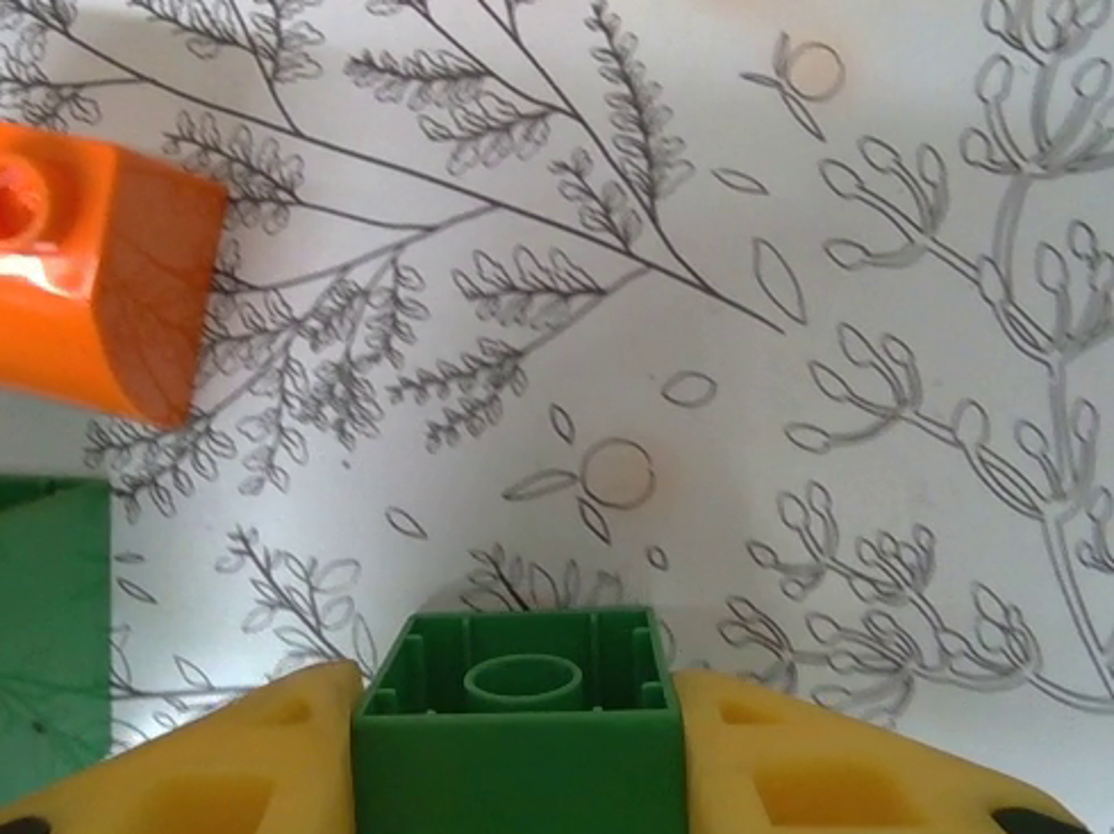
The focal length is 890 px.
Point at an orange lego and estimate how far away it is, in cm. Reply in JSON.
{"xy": [7, 253], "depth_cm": 8.5}
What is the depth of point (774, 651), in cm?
11.2
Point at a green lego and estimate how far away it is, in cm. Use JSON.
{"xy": [517, 739], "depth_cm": 7.5}
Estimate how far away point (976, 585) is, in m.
0.11
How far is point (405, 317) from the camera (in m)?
0.11
